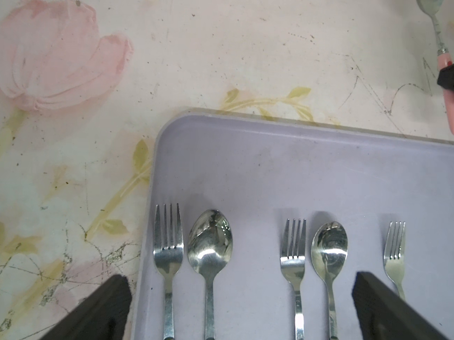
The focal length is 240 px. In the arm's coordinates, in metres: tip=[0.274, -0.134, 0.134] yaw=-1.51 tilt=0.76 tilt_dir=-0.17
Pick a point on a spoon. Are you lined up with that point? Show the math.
Spoon: pixel (209, 251)
Where the gripper would land if lowered straight down: (216, 255)
Offset right in the picture ~ -0.005 m
Offset up in the picture ~ 0.002 m
Picture right, in the arm's axes = (cos(yaw), sin(yaw)) = (cos(-1.51), sin(-1.51)) = (0.061, -0.998)
Picture up, in the arm's axes = (-sin(yaw), cos(yaw)) = (0.998, 0.061)
Move = offset right * picture right + offset up * picture up = -0.005 * (0.061, -0.998) + 0.002 * (0.998, 0.061) = (0.002, 0.005) m
Goal = tip + move = (0.274, -0.134) + (0.002, 0.005) = (0.276, -0.129) m
Length of the move = sqrt(0.002**2 + 0.005**2) = 0.005 m
Lined up (within 0.02 m)? 0.005 < 0.02, so yes
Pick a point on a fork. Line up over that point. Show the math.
Fork: pixel (167, 236)
Where the gripper would land if lowered straight down: (216, 255)
Offset right in the picture ~ -0.039 m
Offset up in the picture ~ 0.013 m
Picture right, in the arm's axes = (cos(yaw), sin(yaw)) = (cos(-1.51), sin(-1.51)) = (0.061, -0.998)
Picture up, in the arm's axes = (-sin(yaw), cos(yaw)) = (0.998, 0.061)
Move = offset right * picture right + offset up * picture up = -0.039 * (0.061, -0.998) + 0.013 * (0.998, 0.061) = (0.011, 0.040) m
Goal = tip + move = (0.274, -0.134) + (0.011, 0.040) = (0.285, -0.094) m
Length of the move = sqrt(0.011**2 + 0.040**2) = 0.041 m
Already lined up (within 0.02 m)? 0.041 >= 0.02, so no
